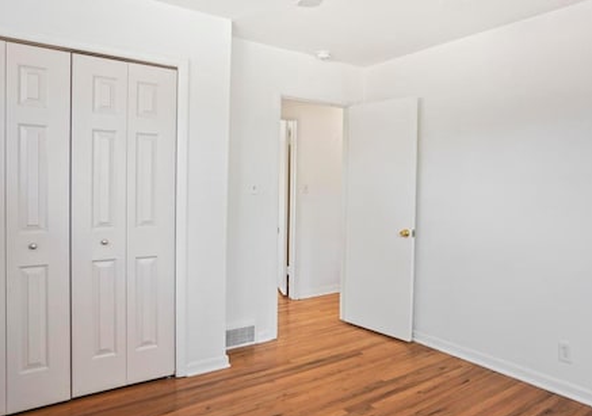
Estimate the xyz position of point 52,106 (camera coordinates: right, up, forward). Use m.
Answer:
(-1.35, 0.57, 2.63)

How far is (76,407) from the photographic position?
2.71 m

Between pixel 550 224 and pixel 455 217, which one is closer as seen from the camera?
pixel 550 224

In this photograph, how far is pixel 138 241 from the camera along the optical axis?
2928 mm

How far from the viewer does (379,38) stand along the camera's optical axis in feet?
10.8

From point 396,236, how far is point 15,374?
2.70 m

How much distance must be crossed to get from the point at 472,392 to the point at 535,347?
523 millimetres

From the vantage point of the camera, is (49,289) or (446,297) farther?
(446,297)

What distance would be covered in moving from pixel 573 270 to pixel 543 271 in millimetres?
194

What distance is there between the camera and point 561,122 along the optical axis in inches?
104

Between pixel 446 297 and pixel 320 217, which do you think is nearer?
pixel 446 297

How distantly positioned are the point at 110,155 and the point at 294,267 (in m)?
2.74

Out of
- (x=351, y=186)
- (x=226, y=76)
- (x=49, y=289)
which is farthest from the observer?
(x=351, y=186)

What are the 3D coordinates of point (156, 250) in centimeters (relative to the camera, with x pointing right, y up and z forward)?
(-89, -27, 299)

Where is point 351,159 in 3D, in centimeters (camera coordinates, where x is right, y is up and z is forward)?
(53, 46, 416)

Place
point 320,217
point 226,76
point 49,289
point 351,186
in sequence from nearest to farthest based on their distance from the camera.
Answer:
1. point 49,289
2. point 226,76
3. point 351,186
4. point 320,217

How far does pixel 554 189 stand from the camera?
8.77ft

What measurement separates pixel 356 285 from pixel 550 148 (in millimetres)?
2087

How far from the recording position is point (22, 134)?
101 inches

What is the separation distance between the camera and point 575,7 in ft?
8.29

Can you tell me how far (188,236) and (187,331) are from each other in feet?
2.10

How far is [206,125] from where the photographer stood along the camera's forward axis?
310cm

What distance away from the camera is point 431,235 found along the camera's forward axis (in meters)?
3.54
